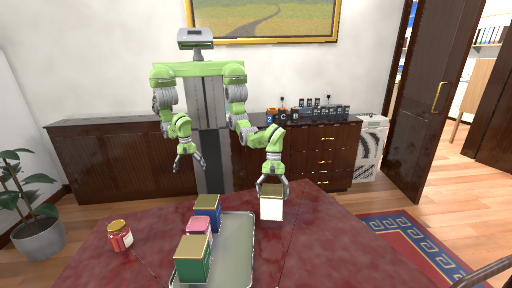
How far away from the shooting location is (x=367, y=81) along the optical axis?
2.414 meters

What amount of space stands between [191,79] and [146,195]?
1623 mm

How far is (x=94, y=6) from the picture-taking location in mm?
1858

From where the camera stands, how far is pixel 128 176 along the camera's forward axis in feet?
7.258

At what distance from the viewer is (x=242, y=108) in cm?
122.8

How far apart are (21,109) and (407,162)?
3.916m

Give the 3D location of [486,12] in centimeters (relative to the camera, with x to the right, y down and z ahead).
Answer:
(486.5, -277.5, 445.2)

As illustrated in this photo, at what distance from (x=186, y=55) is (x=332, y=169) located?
1871mm

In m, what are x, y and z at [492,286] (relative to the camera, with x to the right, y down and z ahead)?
(1.565, 0.943, 1.396)

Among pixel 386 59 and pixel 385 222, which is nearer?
pixel 385 222

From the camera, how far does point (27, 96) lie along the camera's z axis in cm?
206.3

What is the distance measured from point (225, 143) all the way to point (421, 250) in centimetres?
174.6

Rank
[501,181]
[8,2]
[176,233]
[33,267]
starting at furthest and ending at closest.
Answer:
[501,181] → [8,2] → [33,267] → [176,233]

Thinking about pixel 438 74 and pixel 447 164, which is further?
pixel 447 164

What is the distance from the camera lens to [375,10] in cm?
214.1

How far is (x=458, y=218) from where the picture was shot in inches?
77.56

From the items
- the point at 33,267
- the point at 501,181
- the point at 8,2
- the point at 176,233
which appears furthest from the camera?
the point at 501,181

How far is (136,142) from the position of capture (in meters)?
2.085

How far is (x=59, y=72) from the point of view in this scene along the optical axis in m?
2.018

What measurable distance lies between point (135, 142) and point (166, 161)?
344mm

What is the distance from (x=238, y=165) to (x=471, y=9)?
216.5 cm

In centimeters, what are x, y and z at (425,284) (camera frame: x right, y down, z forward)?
(54.2, 44.9, 67.5)

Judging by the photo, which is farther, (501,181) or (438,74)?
(501,181)
